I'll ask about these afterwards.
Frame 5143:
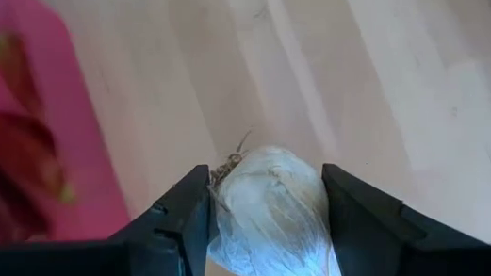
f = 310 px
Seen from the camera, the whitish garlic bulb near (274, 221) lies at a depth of 9 centimeters.
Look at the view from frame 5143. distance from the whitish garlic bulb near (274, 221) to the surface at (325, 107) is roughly 18 centimeters
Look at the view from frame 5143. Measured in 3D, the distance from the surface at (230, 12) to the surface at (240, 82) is 6 centimeters.
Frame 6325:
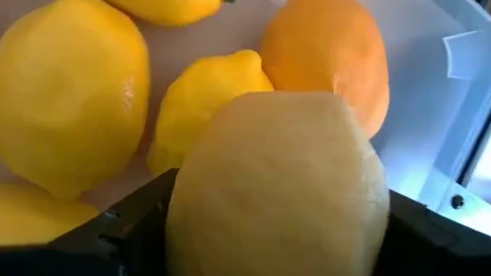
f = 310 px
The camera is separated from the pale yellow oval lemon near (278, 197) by 7 centimeters.
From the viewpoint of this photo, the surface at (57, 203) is 11 centimeters away.
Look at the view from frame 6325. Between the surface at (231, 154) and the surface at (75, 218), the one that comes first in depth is the surface at (231, 154).
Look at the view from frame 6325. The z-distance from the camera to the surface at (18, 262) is 4 centimeters.
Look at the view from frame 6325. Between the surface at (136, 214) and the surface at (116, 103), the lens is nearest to the surface at (136, 214).
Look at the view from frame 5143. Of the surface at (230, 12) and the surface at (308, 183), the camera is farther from the surface at (230, 12).
